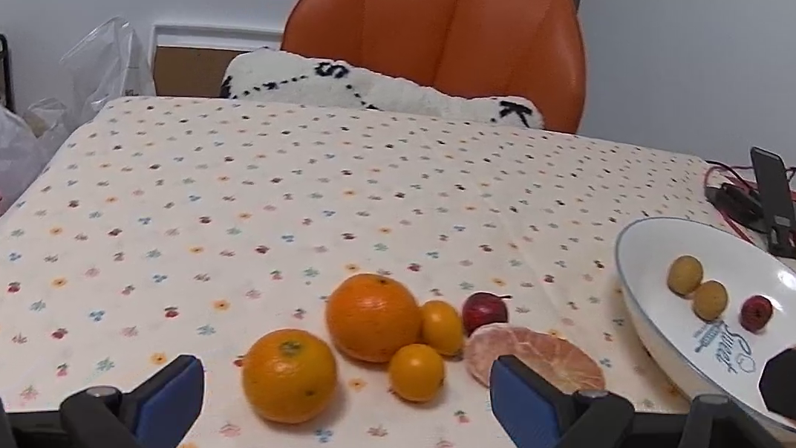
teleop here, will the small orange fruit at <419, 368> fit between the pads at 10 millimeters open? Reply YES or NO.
NO.
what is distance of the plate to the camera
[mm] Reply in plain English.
About 335 millimeters.
